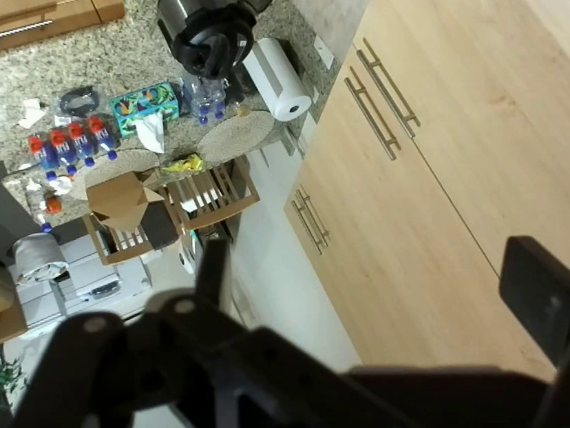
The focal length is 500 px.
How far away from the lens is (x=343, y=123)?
3.687 feet

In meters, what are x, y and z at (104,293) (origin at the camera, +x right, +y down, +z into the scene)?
(-1.748, 0.768, 4.871)

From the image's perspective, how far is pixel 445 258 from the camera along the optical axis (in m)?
0.974

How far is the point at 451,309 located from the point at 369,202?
0.293 metres

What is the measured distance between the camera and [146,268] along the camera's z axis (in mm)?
5099

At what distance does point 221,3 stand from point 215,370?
141.1 centimetres

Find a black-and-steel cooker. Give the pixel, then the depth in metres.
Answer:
[206,23], 1.327 metres

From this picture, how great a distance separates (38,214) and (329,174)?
46.73 inches

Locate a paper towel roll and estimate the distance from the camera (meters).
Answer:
[275,78], 1.781 meters

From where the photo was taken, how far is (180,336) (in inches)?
4.14

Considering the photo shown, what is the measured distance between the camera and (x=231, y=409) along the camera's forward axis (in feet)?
0.317

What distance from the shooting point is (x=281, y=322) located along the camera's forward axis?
12.119ft

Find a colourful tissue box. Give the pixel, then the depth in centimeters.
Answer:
(144, 104), 177.6 centimeters

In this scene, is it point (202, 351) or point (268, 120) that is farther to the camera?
point (268, 120)

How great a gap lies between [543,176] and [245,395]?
0.698 m

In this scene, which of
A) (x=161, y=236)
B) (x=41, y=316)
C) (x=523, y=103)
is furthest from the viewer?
(x=41, y=316)

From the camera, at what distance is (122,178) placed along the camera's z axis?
6.719 ft

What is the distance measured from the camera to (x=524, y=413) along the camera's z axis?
3.42 inches

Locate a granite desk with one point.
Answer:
(107, 50)

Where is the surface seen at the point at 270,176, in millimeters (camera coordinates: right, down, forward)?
(-83, -210, 2791)

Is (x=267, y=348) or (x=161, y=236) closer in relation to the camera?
(x=267, y=348)
